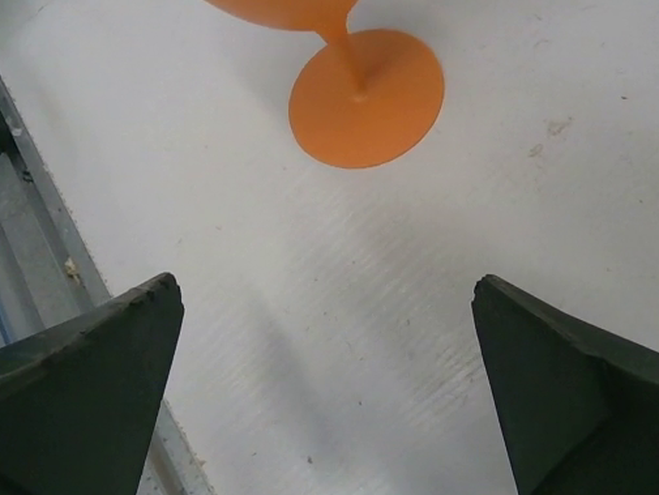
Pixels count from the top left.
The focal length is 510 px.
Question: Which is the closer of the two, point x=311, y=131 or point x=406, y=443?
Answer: point x=406, y=443

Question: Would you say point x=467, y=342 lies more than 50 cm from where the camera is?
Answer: No.

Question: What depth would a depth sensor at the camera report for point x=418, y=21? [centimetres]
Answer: 24.3

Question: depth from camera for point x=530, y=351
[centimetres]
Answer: 11.0

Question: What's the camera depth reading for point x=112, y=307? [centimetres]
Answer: 11.5

